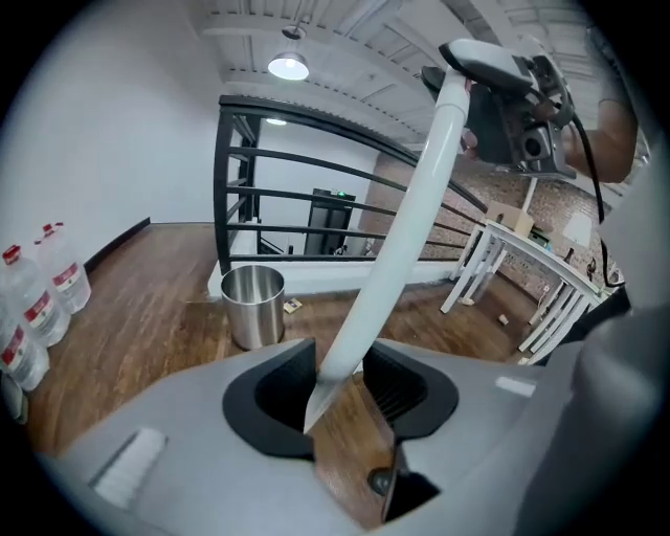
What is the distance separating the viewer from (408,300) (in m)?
1.152

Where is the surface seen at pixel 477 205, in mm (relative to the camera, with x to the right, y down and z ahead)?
(1554, -614, 1327)

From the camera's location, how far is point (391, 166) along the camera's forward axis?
5.110 m

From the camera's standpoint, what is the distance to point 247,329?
0.504 m

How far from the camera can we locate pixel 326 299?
3.190 feet

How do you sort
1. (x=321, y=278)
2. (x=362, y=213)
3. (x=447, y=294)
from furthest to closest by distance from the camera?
1. (x=362, y=213)
2. (x=447, y=294)
3. (x=321, y=278)

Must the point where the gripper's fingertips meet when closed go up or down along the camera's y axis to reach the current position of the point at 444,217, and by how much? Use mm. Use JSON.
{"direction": "up", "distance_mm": 1219}

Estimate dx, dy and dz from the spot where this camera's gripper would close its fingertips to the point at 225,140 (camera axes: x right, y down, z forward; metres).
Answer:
(-0.476, -0.564, 0.372)

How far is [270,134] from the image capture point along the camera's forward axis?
373.2 cm

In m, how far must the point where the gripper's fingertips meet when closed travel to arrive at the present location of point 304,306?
0.820

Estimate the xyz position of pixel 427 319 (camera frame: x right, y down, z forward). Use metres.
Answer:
(0.654, 0.419, 0.997)

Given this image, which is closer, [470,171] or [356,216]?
[470,171]

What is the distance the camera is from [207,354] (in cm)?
48.3

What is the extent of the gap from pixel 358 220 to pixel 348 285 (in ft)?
21.072

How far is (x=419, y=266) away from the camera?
146.7 centimetres

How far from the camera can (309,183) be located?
5072 mm

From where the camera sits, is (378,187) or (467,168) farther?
(378,187)

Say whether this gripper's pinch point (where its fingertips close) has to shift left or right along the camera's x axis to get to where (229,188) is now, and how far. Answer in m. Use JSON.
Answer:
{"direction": "left", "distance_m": 0.490}

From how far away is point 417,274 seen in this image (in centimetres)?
141.0

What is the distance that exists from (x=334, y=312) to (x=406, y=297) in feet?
2.110

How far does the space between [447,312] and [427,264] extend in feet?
1.958

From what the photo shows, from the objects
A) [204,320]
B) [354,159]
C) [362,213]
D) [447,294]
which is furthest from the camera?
[362,213]

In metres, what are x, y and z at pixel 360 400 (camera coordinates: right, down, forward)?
(0.095, 0.543, 0.492)

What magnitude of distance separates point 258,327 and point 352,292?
70.7 cm

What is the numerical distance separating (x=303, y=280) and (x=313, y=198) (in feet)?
1.592

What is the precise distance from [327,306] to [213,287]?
0.662m

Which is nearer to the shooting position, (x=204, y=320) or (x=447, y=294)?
(x=204, y=320)
